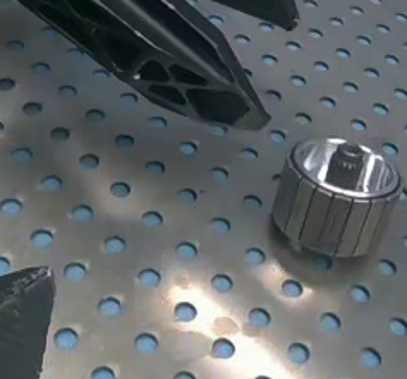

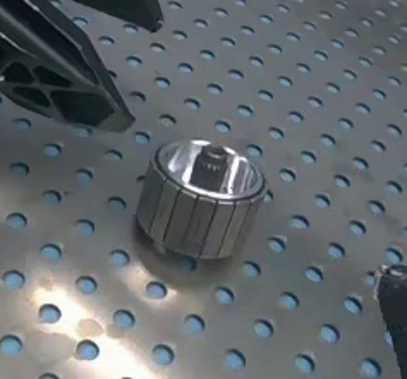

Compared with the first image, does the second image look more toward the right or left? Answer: right
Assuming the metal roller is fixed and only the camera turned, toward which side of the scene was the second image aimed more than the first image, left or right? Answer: right
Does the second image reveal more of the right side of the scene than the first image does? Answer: yes
